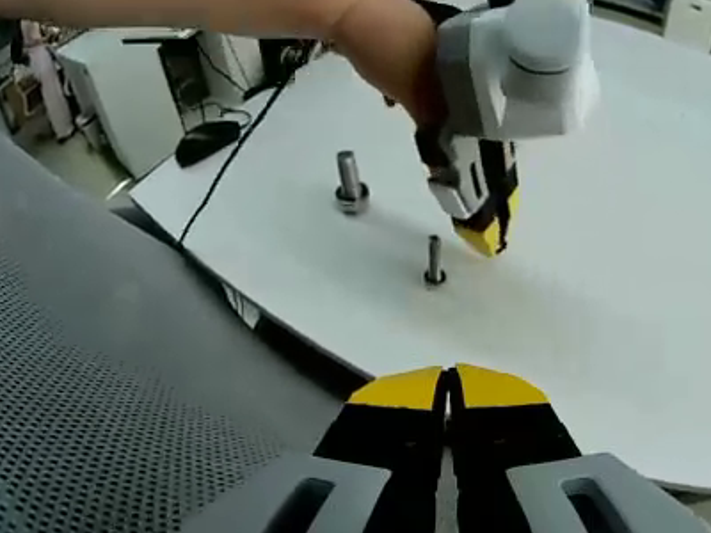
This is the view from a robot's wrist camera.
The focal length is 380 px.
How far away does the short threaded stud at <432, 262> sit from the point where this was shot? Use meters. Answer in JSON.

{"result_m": 0.312}

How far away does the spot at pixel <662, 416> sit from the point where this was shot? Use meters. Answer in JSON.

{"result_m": 0.205}

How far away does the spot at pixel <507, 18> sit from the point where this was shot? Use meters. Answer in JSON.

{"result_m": 0.120}

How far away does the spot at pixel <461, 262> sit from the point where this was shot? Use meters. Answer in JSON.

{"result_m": 0.337}

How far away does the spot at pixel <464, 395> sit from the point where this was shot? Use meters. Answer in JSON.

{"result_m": 0.094}

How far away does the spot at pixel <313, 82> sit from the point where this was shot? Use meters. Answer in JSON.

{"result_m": 0.628}

